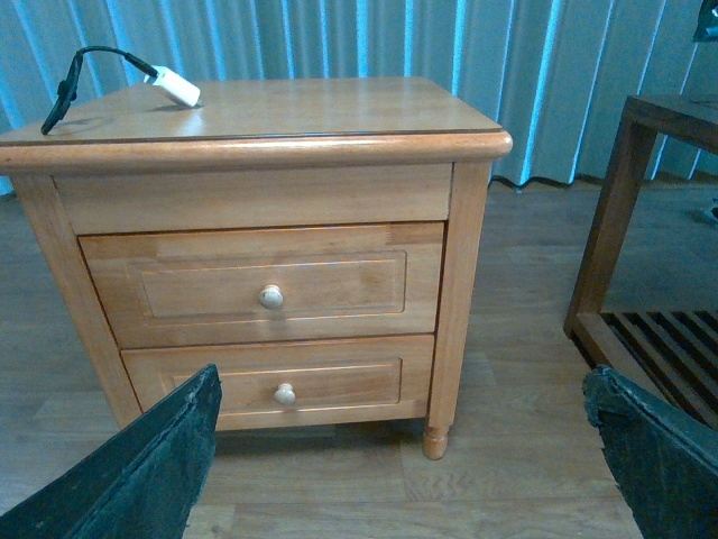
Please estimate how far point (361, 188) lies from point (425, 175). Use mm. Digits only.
63
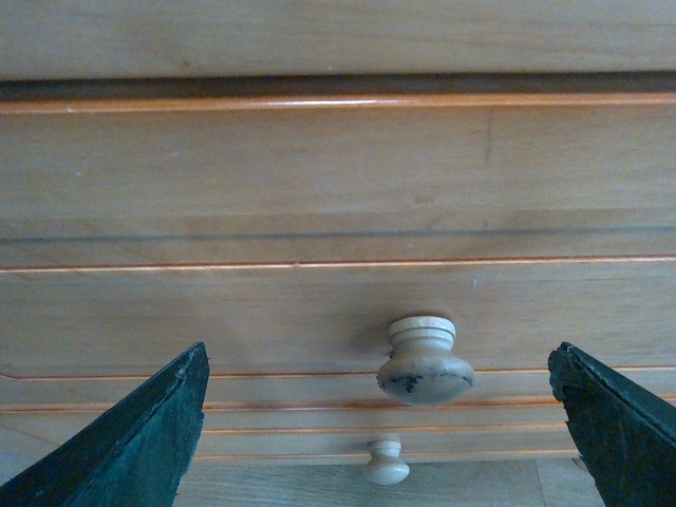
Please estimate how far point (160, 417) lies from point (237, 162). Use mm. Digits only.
49
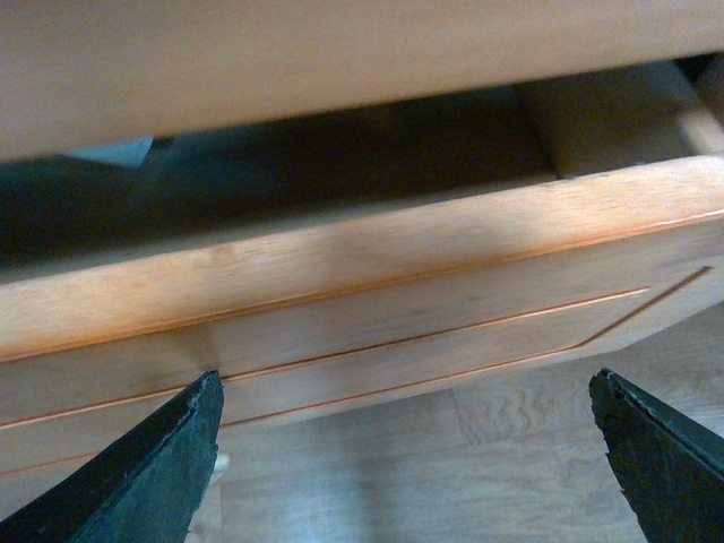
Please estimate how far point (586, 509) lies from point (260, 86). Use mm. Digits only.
482
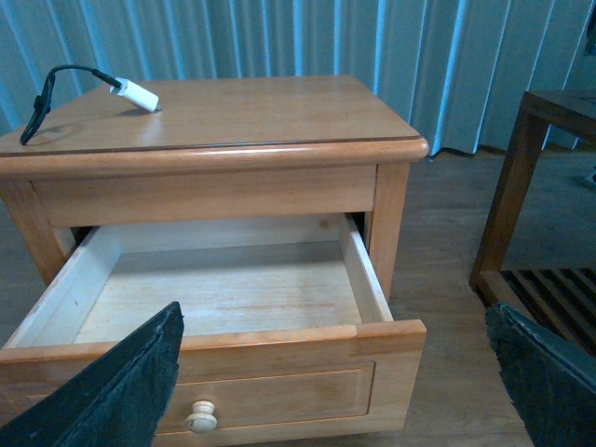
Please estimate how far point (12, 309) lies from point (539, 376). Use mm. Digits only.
1101
